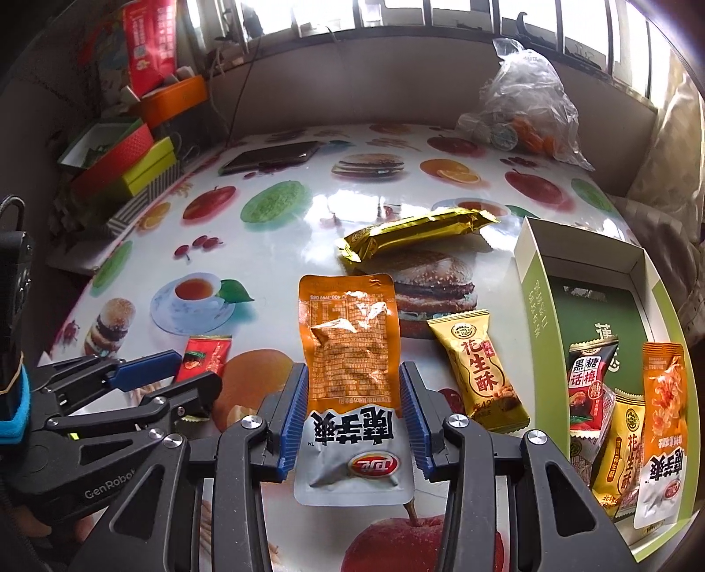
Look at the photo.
### Could you check if pixel (x=491, y=210) is closer to the camera than 0.2 m?
A: Yes
B: No
B

### What is the distance between the open green-and-white box at pixel (x=536, y=286) and the orange-and-silver chip pouch at pixel (x=350, y=383), measured point to point?
A: 0.27 m
B: 0.13 m
B

### Which of the two, the gold peanut-crisp packet at pixel (x=478, y=370) or the long gold-wrapped bar at pixel (x=414, y=236), is further from the camera?
A: the long gold-wrapped bar
B: the gold peanut-crisp packet
A

### distance camera the dark phone at pixel (x=271, y=157)
A: 0.38 m
B: 0.70 m
C: 1.30 m
D: 2.43 m
A

### Out of the orange-and-silver chip pouch at pixel (x=350, y=383) and the open green-and-white box at pixel (x=536, y=286), which is closer in?
A: the orange-and-silver chip pouch
B: the open green-and-white box
A

